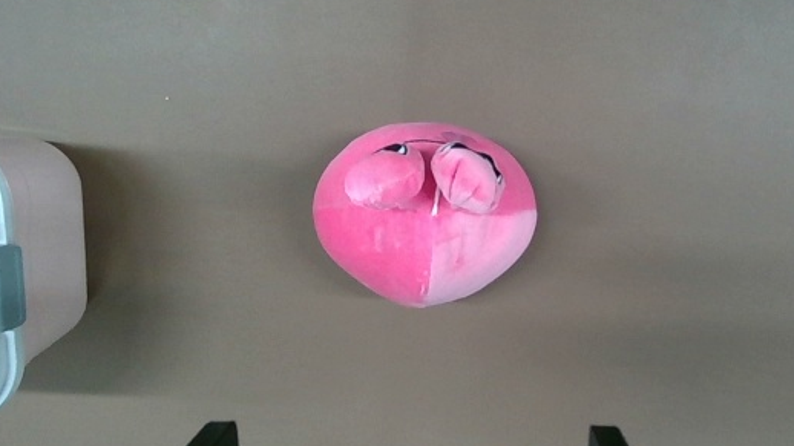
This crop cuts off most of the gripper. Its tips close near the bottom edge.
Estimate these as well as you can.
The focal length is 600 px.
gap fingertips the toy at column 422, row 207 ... 28.3 centimeters
